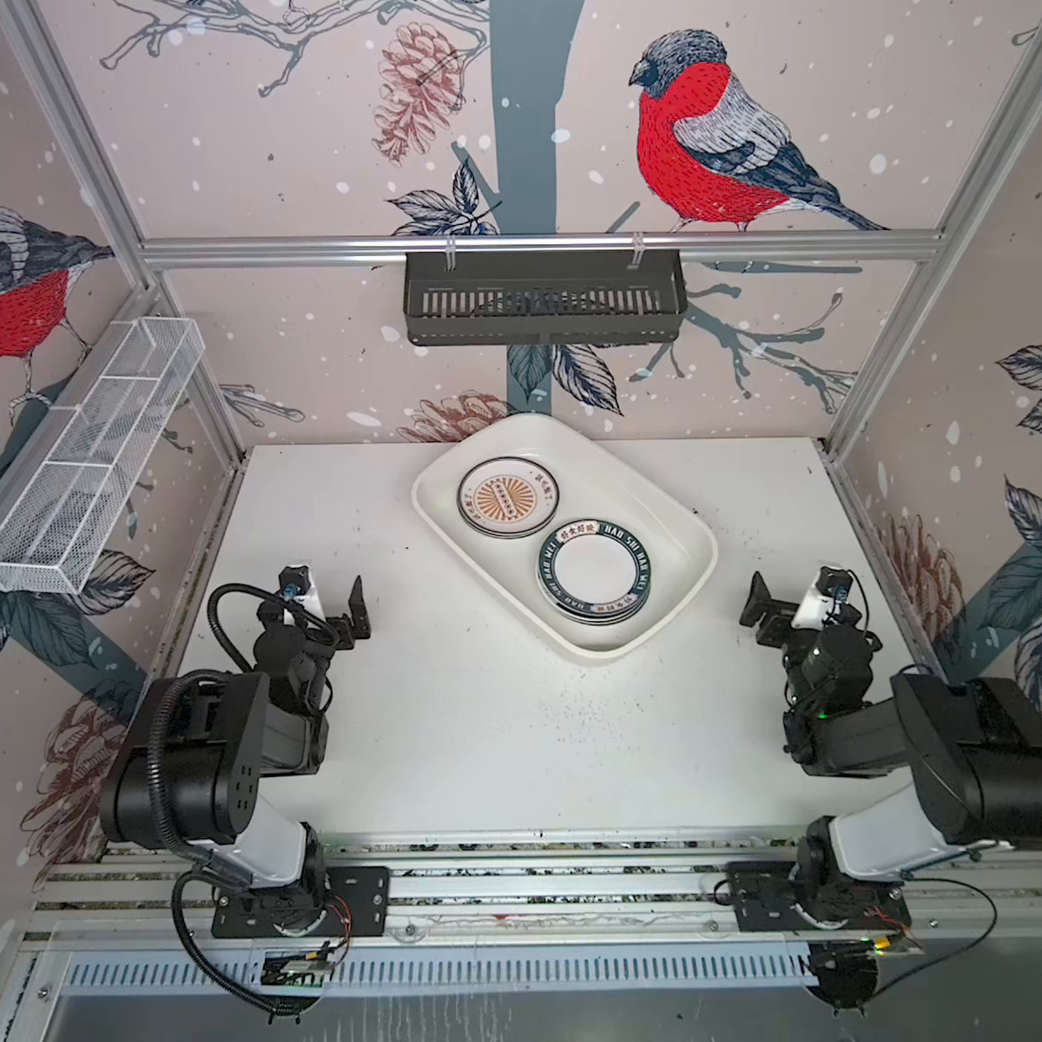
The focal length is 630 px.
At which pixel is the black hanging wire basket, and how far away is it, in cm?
(452, 298), 95.7 cm
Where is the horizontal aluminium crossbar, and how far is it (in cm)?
(402, 253), 92.0 cm
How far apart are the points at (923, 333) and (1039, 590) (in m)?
0.458
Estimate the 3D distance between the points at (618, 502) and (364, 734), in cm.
55.7
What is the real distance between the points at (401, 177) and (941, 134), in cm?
73.3
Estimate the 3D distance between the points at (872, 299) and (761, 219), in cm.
25.4
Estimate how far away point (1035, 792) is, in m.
0.447
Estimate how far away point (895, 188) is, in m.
0.892
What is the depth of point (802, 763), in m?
0.710
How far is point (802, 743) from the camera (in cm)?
70.5
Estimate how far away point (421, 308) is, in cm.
94.5
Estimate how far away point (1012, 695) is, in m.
0.511
